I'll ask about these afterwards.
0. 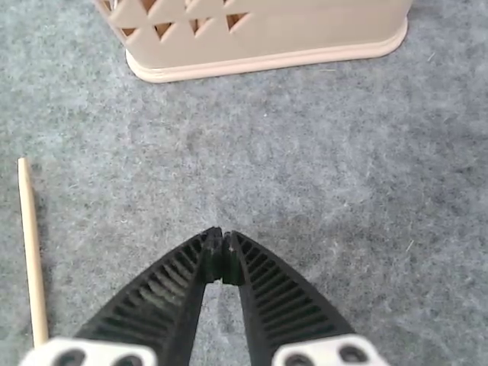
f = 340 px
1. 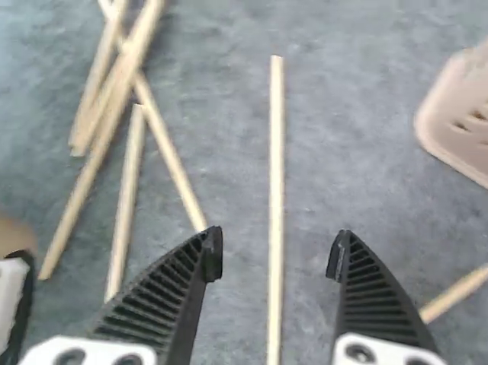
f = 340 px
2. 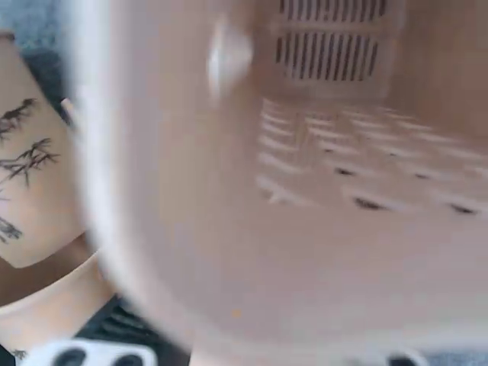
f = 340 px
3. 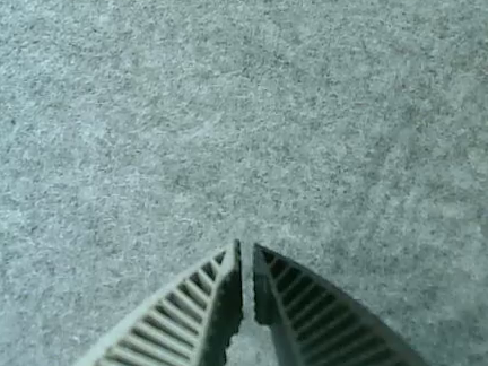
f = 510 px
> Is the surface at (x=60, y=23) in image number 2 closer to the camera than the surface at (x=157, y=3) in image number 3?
Yes
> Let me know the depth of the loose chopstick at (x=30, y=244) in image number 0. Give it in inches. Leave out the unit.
6.4
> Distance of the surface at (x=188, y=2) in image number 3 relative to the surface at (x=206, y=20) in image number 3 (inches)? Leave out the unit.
0.5
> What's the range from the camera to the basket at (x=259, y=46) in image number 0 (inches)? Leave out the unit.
6.6
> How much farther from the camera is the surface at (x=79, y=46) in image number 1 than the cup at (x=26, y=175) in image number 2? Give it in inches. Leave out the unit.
3.2
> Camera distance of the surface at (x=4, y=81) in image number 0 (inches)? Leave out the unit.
7.6
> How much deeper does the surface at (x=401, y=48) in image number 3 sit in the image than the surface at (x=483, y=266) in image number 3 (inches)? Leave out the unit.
1.4
